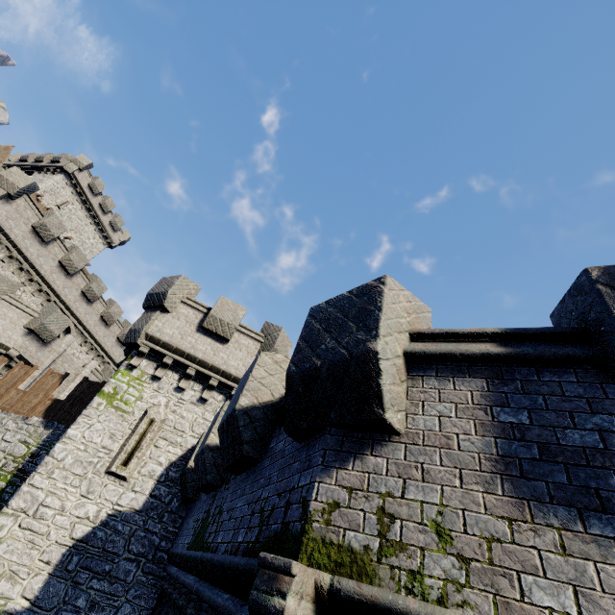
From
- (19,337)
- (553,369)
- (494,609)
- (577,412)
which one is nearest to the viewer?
(494,609)

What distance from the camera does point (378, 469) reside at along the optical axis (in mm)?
2734

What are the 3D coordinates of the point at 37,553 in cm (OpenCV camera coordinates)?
(-726, 664, 828)

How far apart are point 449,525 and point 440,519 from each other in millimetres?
64

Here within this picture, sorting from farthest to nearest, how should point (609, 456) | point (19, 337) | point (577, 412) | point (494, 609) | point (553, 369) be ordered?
1. point (19, 337)
2. point (553, 369)
3. point (577, 412)
4. point (609, 456)
5. point (494, 609)

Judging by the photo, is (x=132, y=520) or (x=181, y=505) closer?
(x=132, y=520)

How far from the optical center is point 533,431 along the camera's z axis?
2582mm

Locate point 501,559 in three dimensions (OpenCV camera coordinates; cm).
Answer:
(131, 171, 209)

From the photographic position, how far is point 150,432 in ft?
35.5

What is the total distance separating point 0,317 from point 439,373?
2465 cm

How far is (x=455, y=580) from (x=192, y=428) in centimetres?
1126

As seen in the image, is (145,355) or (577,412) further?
(145,355)

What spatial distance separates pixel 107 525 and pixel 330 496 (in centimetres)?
1016

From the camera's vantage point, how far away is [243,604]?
3191 mm

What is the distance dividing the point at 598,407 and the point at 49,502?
12719 mm

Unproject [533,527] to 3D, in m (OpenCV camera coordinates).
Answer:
(1.59, 1.54, 2.15)

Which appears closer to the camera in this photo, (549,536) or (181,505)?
(549,536)

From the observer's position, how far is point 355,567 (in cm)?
229

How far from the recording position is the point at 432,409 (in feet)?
9.77

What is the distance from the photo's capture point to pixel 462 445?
2.67m

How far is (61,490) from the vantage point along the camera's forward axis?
9.16 metres

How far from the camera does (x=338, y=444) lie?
9.87 feet

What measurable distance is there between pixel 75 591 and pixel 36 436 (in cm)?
644
